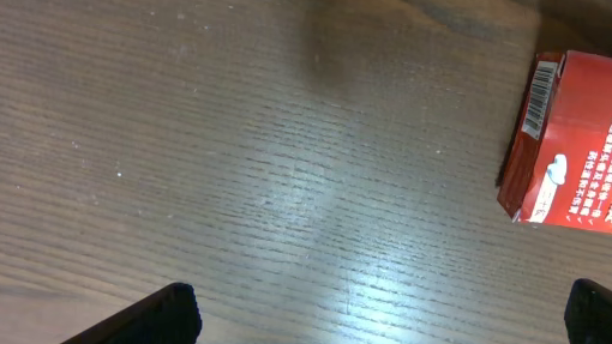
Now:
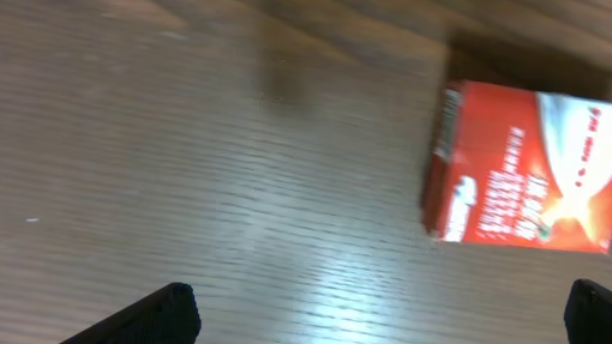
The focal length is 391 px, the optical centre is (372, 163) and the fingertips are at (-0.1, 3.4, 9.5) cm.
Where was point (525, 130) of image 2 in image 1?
out of view
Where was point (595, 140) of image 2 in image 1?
out of view
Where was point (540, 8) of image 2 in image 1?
out of view
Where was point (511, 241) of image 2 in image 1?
[600, 227]
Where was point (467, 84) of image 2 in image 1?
[569, 54]
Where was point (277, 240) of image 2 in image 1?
[347, 210]
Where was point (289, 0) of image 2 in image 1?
out of view
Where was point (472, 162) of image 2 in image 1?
[566, 139]
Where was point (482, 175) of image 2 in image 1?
[576, 153]
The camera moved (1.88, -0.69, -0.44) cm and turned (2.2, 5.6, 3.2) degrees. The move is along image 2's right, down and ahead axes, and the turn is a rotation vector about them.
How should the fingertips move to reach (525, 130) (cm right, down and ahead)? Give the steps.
Match in image 1: out of view, so can't triangulate
Depth ~ 16.1 cm
Right of the camera = (x - centre x) * depth / focal length = (525 - 372) * 16.1 / 391 = 6.3 cm
Down from the camera = (y - centre y) * depth / focal length = (130 - 163) * 16.1 / 391 = -1.4 cm
From the fingertips = (right, down, depth) - fingertips = (6.3, -1.4, 16.1) - (-0.1, 3.4, 9.5) = (6.4, -4.8, 6.6) cm
Between the fingers? no
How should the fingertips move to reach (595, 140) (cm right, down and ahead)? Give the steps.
Match in image 1: out of view, so can't triangulate
Depth ~ 16.6 cm
Right of the camera = (x - centre x) * depth / focal length = (595 - 372) * 16.6 / 391 = 9.5 cm
Down from the camera = (y - centre y) * depth / focal length = (140 - 163) * 16.6 / 391 = -1.0 cm
From the fingertips = (right, down, depth) - fingertips = (9.5, -1.0, 16.6) - (-0.1, 3.4, 9.5) = (9.6, -4.4, 7.1) cm
Between the fingers? no
